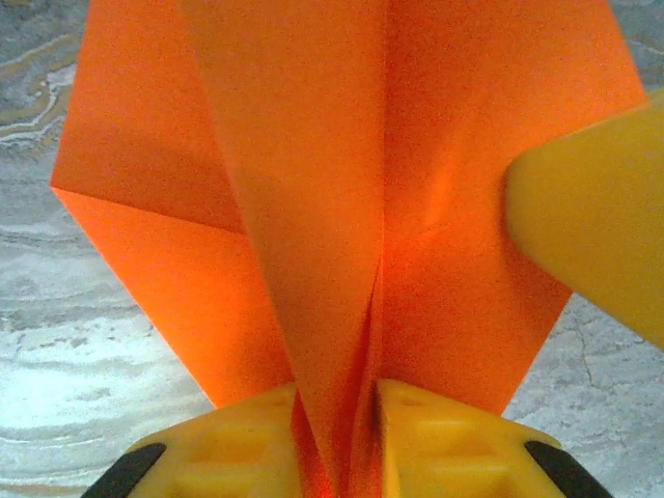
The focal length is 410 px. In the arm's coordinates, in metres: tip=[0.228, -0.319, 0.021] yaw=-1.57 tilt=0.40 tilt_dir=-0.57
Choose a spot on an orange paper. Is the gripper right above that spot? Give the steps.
Orange paper: at (333, 142)
Going straight down, the gripper lands at: (342, 402)
Gap right in the picture ≈ -0.007 m
Gap up in the picture ≈ 0.054 m
Picture right, in the arm's axes = (cos(yaw), sin(yaw)) = (cos(-1.57), sin(-1.57)) = (0.001, -1.000)
Picture up, in the arm's axes = (-sin(yaw), cos(yaw)) = (1.000, 0.001)
Move = gap right × picture right + gap up × picture up = -0.007 × (0.001, -1.000) + 0.054 × (1.000, 0.001) = (0.054, 0.007) m
New position = tip + move = (0.228, -0.319) + (0.054, 0.007) = (0.282, -0.312) m
Length of the move = √(0.054² + 0.007²) = 0.054 m
Lined up (within 0.02 m)? 0.054 ≥ 0.02, so no
